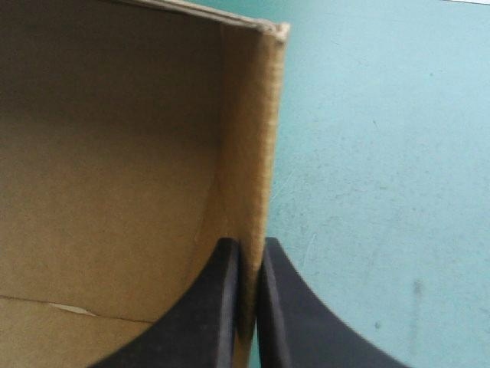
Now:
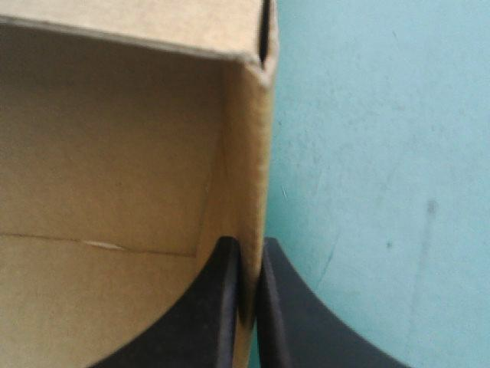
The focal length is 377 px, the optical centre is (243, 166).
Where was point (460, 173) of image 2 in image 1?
[443, 254]
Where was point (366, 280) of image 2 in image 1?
hidden
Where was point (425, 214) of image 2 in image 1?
[412, 293]
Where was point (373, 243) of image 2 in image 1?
[361, 322]
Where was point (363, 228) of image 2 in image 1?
[350, 305]
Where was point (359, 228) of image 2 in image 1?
[346, 305]
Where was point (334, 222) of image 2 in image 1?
[320, 297]
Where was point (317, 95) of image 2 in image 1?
[304, 169]
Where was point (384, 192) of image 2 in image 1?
[371, 268]
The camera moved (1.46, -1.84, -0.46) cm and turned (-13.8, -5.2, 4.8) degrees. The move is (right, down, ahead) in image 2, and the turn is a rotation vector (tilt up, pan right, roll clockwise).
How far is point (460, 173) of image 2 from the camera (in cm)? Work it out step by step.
In image 1: (443, 254)
Lens distortion: small
Corrected for the turn = (443, 254) rotated by (13.8, 5.2, -4.8) degrees = (487, 145)
Disparity in y = 145 - 173 = -28 px
Pixels from centre = 145 - 166 = -21 px
Depth = (focal length · move down - pixels from centre · move ahead) / disparity = (377 · (-1.84) - (-21) · (-0.46)) / (-28) = (-693.68 - 9.66) / (-28) = -703.34 / (-28) = 25.1 cm
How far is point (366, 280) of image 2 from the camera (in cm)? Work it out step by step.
In image 1: hidden, so can't triangulate
Depth by eye ≈ 23.4 cm
